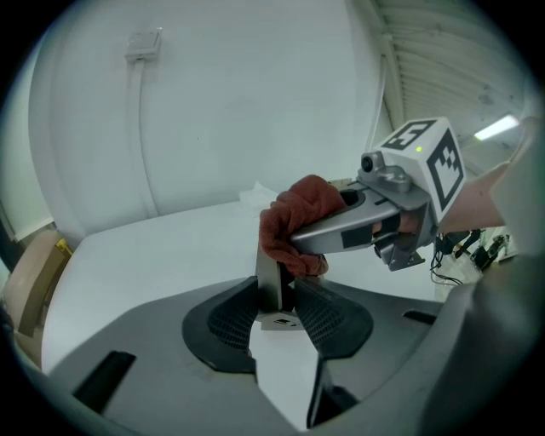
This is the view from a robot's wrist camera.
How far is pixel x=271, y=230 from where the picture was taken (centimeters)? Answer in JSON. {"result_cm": 10.6}
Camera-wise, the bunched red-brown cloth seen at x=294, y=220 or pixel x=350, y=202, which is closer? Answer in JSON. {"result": "bunched red-brown cloth seen at x=294, y=220"}
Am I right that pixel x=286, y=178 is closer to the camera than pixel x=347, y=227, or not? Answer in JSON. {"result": false}
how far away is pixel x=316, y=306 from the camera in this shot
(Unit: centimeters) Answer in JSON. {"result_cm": 7.0}
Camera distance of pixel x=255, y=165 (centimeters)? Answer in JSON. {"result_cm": 50.6}
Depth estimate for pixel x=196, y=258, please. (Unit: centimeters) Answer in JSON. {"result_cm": 23.4}
